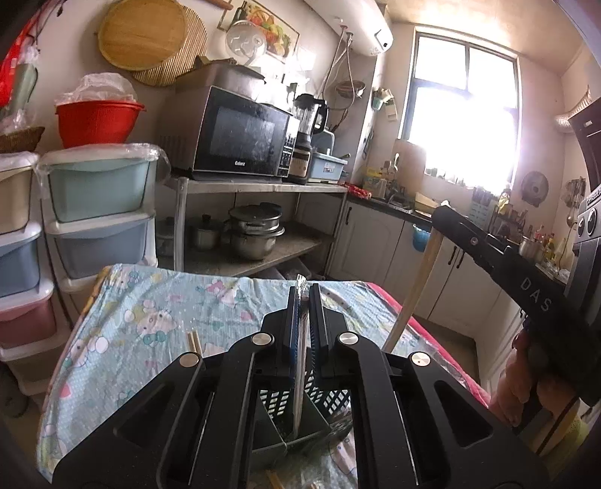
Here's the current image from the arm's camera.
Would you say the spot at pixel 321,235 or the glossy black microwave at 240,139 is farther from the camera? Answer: the spot at pixel 321,235
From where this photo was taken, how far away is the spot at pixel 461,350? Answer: around 1.114 m
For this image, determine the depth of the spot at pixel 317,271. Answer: around 1.579 m
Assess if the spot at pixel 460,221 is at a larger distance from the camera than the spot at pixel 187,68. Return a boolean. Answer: false
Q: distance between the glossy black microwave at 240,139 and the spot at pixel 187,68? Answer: around 0.446 m
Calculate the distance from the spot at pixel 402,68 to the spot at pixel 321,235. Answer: around 1.752 m
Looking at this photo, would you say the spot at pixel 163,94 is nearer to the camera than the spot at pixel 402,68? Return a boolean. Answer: true
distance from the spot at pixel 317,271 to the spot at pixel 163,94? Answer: around 1.373 m
